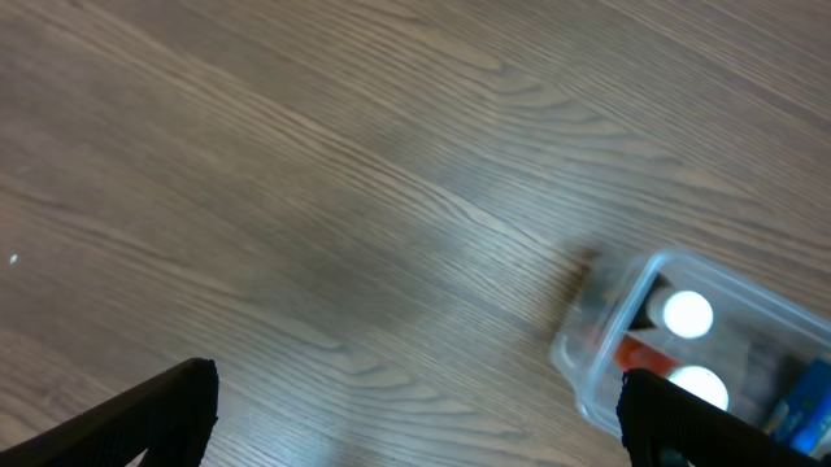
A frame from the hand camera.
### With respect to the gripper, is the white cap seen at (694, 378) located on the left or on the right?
right

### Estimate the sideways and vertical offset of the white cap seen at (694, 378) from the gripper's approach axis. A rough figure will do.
right by 156 mm, down by 104 mm

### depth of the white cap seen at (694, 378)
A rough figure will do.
235 mm

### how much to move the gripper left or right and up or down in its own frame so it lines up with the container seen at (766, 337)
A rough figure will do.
right by 319 mm, down by 180 mm

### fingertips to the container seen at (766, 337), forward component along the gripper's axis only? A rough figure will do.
230 mm

